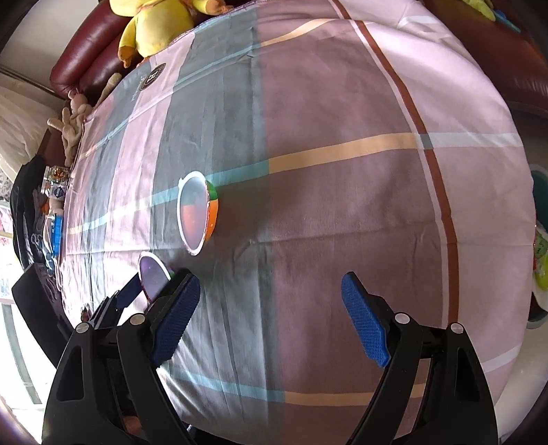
For this image, determine the depth of the spot at column 413, row 209. I need it in cm. Reply in plain English.

Looks like 13.4 cm.

For this image, determine the depth of the spot at column 389, row 77. I need it in cm. Reply in plain English.

Looks like 15.3 cm.

For this image, determine the depth of the spot at column 139, row 207. I need it in cm. Reply in plain English.

Looks like 24.3 cm.

For this image, determine the depth of the spot at column 339, row 61. I need it in cm. Reply in plain English.

Looks like 17.7 cm.

For this image, determine the depth of the spot at column 167, row 183. I need it in cm. Reply in plain English.

Looks like 22.9 cm.

